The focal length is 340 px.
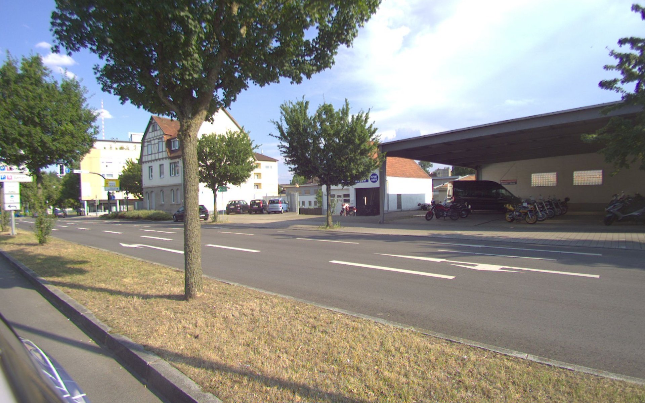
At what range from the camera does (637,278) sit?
6120 millimetres

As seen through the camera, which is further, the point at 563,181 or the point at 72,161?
the point at 563,181

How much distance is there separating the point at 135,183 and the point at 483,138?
46735 millimetres

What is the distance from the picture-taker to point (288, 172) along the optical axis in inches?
838

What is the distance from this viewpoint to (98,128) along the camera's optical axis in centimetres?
1276

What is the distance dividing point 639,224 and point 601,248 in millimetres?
7721

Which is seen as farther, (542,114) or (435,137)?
(435,137)

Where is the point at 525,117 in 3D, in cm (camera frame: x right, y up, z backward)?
(964, 374, -1554)

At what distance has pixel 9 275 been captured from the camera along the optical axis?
7427 mm

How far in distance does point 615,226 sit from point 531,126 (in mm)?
5604

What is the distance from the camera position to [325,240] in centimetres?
1332

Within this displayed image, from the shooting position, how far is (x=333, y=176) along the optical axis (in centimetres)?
1840

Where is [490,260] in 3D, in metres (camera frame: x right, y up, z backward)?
(4.30, -1.44, -8.33)

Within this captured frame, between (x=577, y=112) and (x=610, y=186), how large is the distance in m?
19.4

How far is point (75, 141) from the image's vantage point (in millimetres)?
11796

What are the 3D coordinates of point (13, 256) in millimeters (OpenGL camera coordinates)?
(-8683, -1553, -9582)

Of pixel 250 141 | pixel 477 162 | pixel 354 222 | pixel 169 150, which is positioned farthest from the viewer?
pixel 169 150

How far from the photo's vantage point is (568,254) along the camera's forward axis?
893 centimetres

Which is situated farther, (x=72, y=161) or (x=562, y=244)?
(x=72, y=161)

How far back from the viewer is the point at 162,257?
947 centimetres

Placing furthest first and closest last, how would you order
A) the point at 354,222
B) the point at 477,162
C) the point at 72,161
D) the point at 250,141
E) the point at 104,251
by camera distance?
the point at 477,162
the point at 250,141
the point at 354,222
the point at 72,161
the point at 104,251

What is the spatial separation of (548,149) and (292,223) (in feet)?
64.9

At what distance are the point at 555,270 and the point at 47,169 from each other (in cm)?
1515
